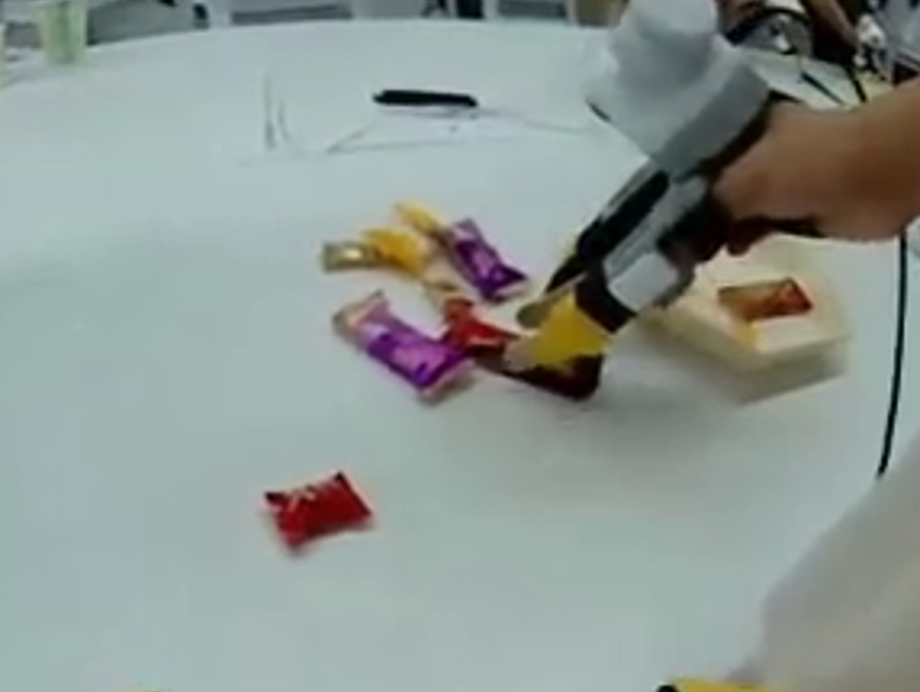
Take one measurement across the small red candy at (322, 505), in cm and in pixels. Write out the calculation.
True size ≈ 4.1 cm
Edge pixels: (274, 524), (358, 492)
Size in the image = √((358 − 274)² + (524 − 492)²) = 90 px
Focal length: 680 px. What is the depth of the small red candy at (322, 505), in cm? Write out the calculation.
Depth = focal length × true size ÷ size in the image = 680 × 4.1 ÷ 90 = 31.0 cm
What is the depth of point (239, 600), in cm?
27.7
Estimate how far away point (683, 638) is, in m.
0.27
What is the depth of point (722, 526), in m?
0.32
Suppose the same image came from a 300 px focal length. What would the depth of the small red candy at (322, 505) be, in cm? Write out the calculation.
Depth = focal length × true size ÷ size in the image = 300 × 4.1 ÷ 90 = 13.7 cm
